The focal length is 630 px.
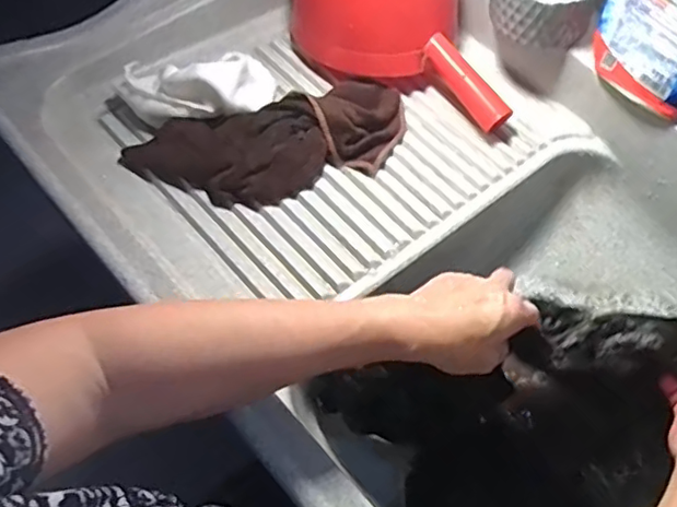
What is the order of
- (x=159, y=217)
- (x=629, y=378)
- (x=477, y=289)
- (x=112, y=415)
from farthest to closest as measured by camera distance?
(x=159, y=217) > (x=629, y=378) > (x=477, y=289) > (x=112, y=415)

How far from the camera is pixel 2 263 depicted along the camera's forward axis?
88.3 centimetres

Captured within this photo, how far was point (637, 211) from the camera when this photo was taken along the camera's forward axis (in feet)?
2.184

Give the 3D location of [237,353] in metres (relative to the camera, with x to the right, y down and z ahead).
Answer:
(-0.060, 0.062, 0.397)

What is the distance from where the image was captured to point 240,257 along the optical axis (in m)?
0.563

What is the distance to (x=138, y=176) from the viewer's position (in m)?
0.618

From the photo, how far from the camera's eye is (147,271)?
20.84 inches

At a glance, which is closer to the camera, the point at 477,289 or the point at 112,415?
the point at 112,415

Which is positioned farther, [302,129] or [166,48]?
[166,48]

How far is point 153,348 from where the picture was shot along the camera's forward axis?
0.382 metres

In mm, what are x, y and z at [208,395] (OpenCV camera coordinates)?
(-78, 88, 401)

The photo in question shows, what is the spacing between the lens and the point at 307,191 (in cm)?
61.3

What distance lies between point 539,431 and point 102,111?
20.33 inches

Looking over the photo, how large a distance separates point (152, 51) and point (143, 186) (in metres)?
0.159

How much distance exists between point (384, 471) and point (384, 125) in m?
0.339

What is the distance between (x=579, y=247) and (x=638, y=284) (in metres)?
0.079

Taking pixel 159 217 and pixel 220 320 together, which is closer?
pixel 220 320

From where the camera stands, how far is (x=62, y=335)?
37.1 centimetres

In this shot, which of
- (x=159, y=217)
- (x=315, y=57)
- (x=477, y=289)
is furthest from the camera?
(x=315, y=57)

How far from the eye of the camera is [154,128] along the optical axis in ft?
2.086

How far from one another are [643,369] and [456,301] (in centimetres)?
20.8

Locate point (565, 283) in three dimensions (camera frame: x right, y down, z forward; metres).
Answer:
(0.259, 0.034, 0.689)

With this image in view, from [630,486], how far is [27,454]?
509mm
